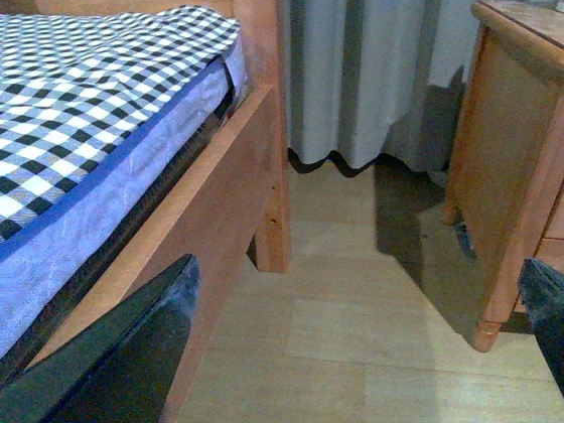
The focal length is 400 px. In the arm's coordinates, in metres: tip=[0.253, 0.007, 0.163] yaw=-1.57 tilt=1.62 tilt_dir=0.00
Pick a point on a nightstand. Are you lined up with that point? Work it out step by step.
Nightstand: at (544, 121)
Going straight down, the gripper lands: below the image
Gap right in the image ≈ 0.250 m
Gap up in the image ≈ 0.359 m
Image right, in the arm's axes = (cos(yaw), sin(yaw)) = (cos(-1.57), sin(-1.57)) = (0.001, -1.000)
Image up, in the arm's axes = (-sin(yaw), cos(yaw)) = (1.000, 0.001)
Move = gap right × image right + gap up × image up = 0.250 × (0.001, -1.000) + 0.359 × (1.000, 0.001) = (0.359, -0.250) m
New position = tip + move = (0.253, 0.007) + (0.359, -0.250) = (0.612, -0.243) m
Length of the move = √(0.359² + (-0.250)²) = 0.437 m
Lined up (within 0.02 m)? 0.437 ≥ 0.02, so no
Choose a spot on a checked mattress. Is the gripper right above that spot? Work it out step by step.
Checked mattress: at (92, 91)
Going straight down, the gripper lands: below the image
Gap right in the image ≈ -0.172 m
Gap up in the image ≈ 0.208 m
Image right, in the arm's axes = (cos(yaw), sin(yaw)) = (cos(-1.57), sin(-1.57)) = (0.001, -1.000)
Image up, in the arm's axes = (-sin(yaw), cos(yaw)) = (1.000, 0.001)
Move = gap right × image right + gap up × image up = -0.172 × (0.001, -1.000) + 0.208 × (1.000, 0.001) = (0.208, 0.172) m
New position = tip + move = (0.253, 0.007) + (0.208, 0.172) = (0.461, 0.179) m
Length of the move = √(0.208² + 0.172²) = 0.270 m
Lined up (within 0.02 m)? 0.270 ≥ 0.02, so no
